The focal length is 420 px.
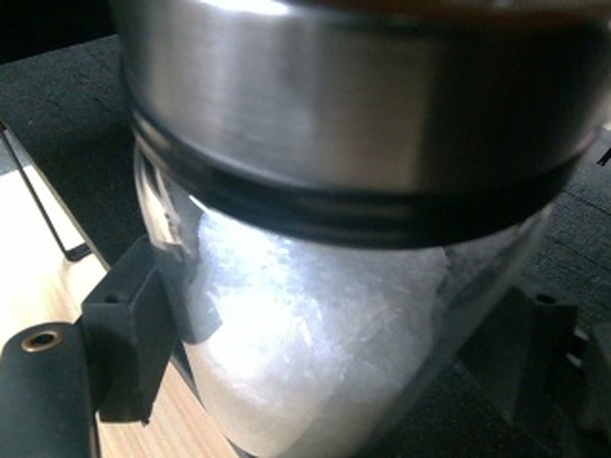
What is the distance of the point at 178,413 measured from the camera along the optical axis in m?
0.240

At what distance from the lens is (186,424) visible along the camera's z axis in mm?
236

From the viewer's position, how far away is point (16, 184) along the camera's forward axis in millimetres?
351

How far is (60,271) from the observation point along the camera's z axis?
0.296m

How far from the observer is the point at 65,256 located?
0.305m

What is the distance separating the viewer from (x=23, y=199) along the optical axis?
0.340 m

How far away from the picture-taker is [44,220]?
324 millimetres

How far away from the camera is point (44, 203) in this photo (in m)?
0.338

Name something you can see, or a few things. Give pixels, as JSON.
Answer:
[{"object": "jar", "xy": [325, 315]}]
